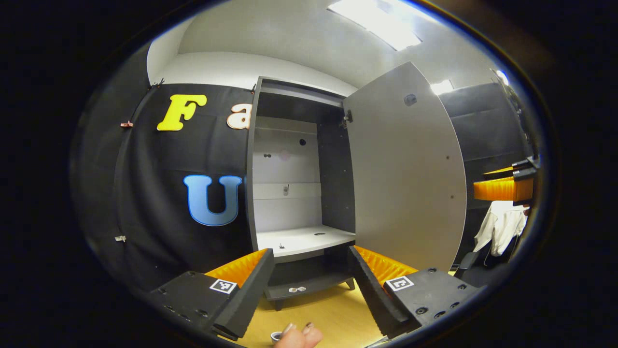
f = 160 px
camera range to the spot at pixel [433, 195]	27.4 centimeters
the spot at pixel [391, 217] observed depth	37.9 centimeters
the spot at pixel [237, 68] depth from viewpoint	90.8 centimeters
